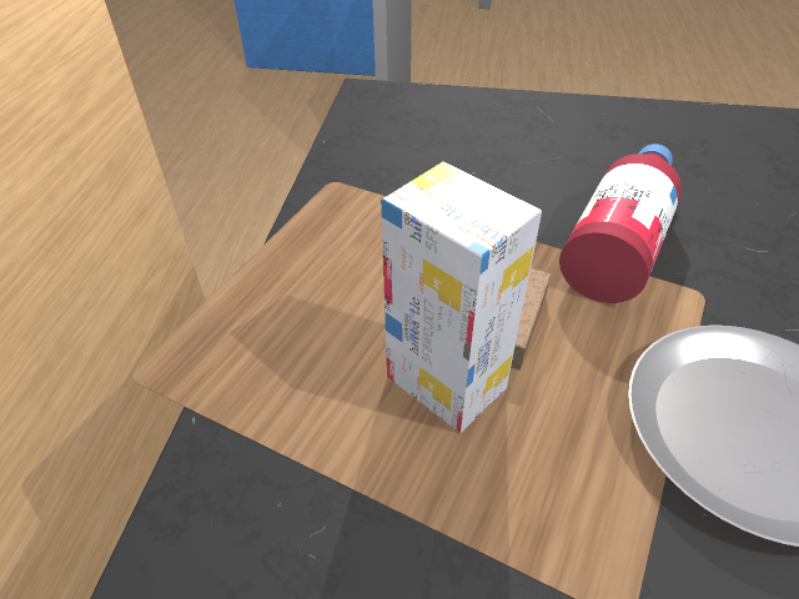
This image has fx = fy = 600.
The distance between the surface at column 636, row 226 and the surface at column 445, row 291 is 0.195 metres.
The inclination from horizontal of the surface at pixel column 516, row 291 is 90°.
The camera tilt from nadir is 45°.
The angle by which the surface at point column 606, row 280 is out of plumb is 0°.
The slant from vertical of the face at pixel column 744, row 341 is 58°.
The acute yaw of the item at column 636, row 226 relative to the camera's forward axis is 30°.
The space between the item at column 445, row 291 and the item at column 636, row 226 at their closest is 0.106 metres.
